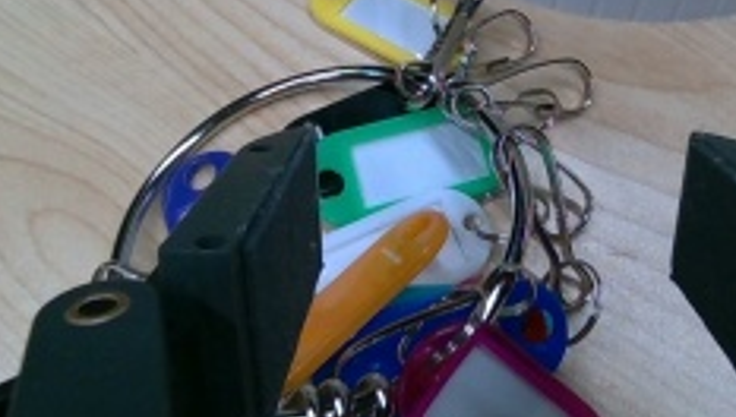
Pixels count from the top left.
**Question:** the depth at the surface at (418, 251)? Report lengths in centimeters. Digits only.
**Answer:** 12.8

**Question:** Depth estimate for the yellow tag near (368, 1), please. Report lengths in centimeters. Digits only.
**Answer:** 17.8

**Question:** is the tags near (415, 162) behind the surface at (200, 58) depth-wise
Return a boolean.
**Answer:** false

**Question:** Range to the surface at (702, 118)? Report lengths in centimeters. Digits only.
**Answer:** 15.4

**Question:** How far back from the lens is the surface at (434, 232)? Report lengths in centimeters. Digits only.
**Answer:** 12.9

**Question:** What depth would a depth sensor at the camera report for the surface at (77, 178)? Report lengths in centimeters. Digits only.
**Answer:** 16.8

